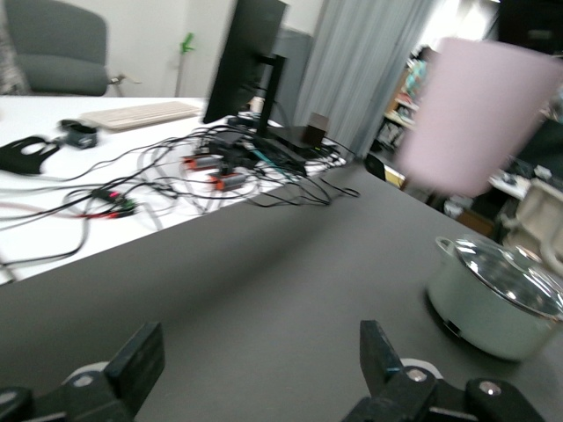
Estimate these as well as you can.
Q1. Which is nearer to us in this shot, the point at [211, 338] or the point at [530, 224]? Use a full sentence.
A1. Of the point at [211, 338] and the point at [530, 224], the one in front from the camera's view is the point at [211, 338].

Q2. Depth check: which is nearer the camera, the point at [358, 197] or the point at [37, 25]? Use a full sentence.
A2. Of the point at [358, 197] and the point at [37, 25], the shallower in depth is the point at [358, 197].

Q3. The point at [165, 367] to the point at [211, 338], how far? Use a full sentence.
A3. The vector from the point at [165, 367] to the point at [211, 338] has a length of 78 millimeters.

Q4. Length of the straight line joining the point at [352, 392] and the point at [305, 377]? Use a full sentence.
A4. Measured point to point, the point at [352, 392] and the point at [305, 377] are 74 millimeters apart.

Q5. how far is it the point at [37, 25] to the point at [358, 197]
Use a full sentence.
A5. The real-world distance between the point at [37, 25] and the point at [358, 197] is approximately 1718 millimeters.

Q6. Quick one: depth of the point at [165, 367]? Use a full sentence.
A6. Along the camera's viewing axis, the point at [165, 367] is 450 millimeters out.

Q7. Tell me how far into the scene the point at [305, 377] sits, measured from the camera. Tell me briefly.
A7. The point at [305, 377] is at a depth of 504 millimeters.

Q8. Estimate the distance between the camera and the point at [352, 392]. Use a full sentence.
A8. The point at [352, 392] lies at roughly 507 millimeters from the camera.

